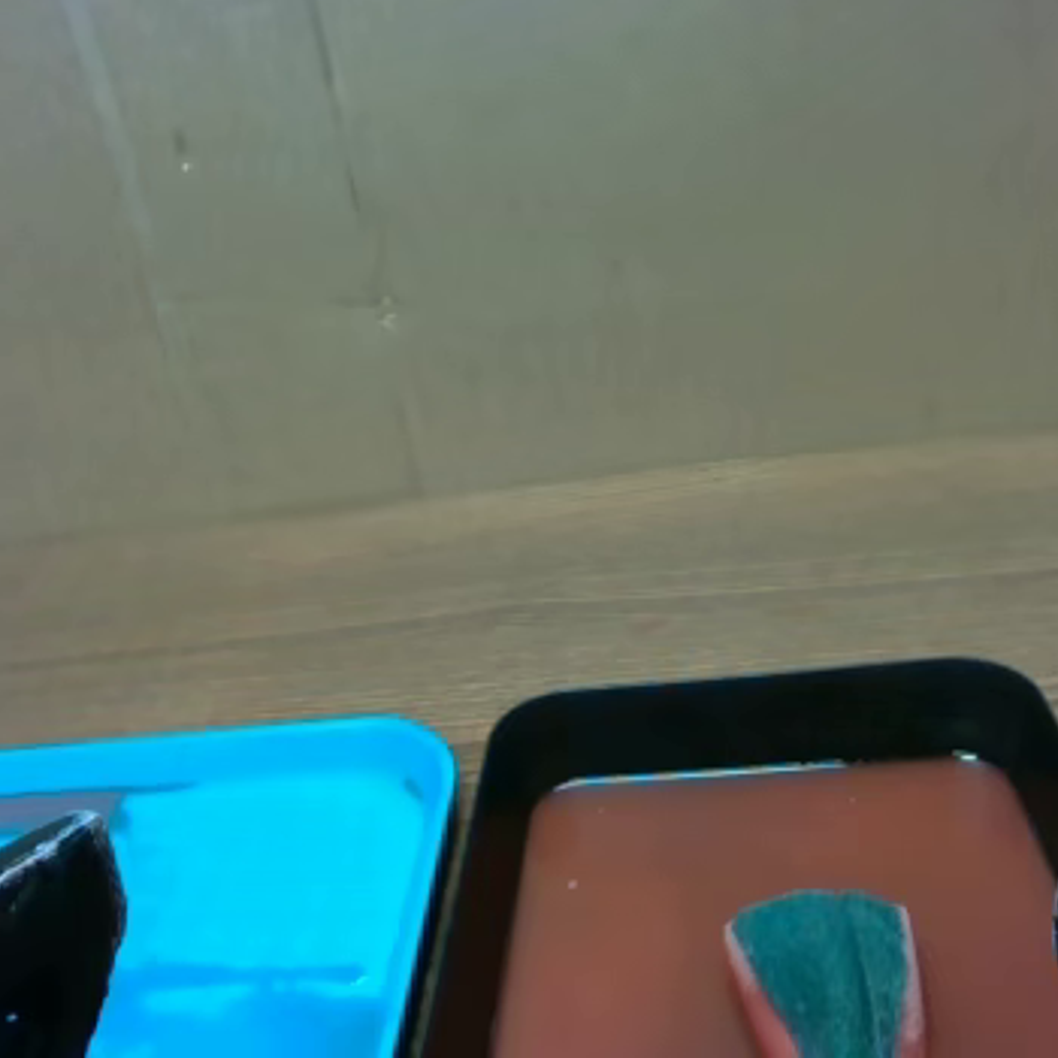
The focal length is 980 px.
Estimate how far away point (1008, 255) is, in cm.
56.7
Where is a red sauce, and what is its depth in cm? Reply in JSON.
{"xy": [657, 856], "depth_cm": 33.3}
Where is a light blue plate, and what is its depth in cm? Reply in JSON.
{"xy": [279, 820], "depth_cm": 38.2}
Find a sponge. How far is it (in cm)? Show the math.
Pixel: (817, 941)
Opposite edges: (733, 974), (917, 974)
Size in the image = 917 - 733 = 184 px
Physical size ≈ 4.9 cm
Distance = focal length * physical size / size in the image = 980 * 4.9 / 184 = 26.1 cm
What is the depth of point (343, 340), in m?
0.615
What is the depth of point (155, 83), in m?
0.556
